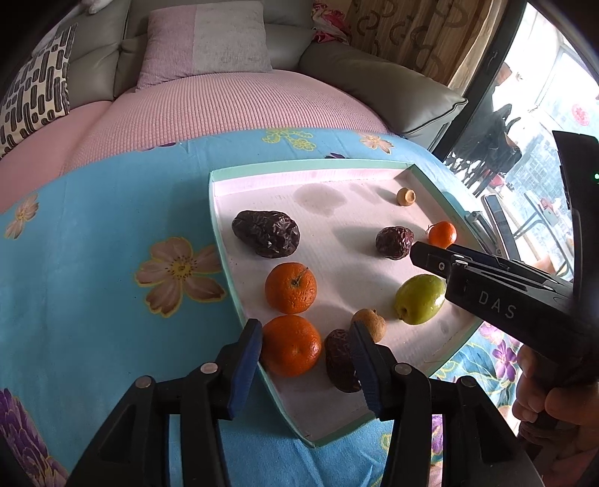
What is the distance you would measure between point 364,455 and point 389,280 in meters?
0.15

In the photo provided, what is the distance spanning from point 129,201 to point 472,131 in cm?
131.8

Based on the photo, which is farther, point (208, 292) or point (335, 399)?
point (208, 292)

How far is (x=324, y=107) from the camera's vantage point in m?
0.42

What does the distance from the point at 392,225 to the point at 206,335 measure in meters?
0.22

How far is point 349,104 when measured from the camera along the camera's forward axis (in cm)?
45.9

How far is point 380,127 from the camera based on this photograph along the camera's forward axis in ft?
1.56

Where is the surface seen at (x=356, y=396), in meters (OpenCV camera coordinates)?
(0.039, 0.096, 0.145)

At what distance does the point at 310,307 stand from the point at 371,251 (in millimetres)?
89

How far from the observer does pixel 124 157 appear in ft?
0.71

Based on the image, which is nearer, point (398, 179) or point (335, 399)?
point (335, 399)

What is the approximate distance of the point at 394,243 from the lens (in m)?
0.20

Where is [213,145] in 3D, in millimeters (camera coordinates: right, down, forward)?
(-118, -157, 258)

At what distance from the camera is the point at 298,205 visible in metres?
0.23

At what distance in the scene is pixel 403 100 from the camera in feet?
1.47

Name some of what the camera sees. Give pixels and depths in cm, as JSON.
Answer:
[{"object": "orange", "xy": [291, 345], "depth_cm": 12.4}, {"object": "mint-rimmed white tray", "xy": [221, 240], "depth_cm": 16.1}, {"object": "dark date", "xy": [339, 360], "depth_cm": 13.4}]

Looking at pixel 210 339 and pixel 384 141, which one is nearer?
pixel 210 339

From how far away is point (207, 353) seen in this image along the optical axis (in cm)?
14.0
